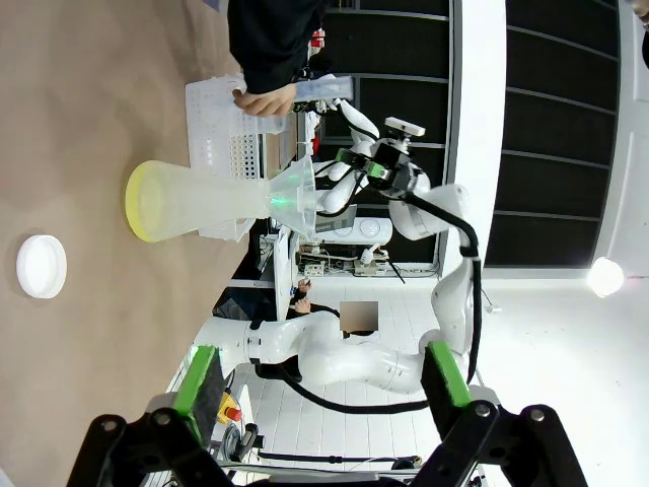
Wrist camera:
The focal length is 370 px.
### What's the distance to the surface at (388, 77) from the camera position?
4.08 meters

### Does the surface at (402, 347) fall at a range of less than 3 meters from the camera? True or false?
False

### Report the depth value at the surface at (512, 113).
4.08 meters

### What distance separates the surface at (584, 178) from the camera?
4.46 meters

### Which is closer to where the photo was taken from, the surface at (425, 297) or the surface at (427, 32)?
The surface at (427, 32)

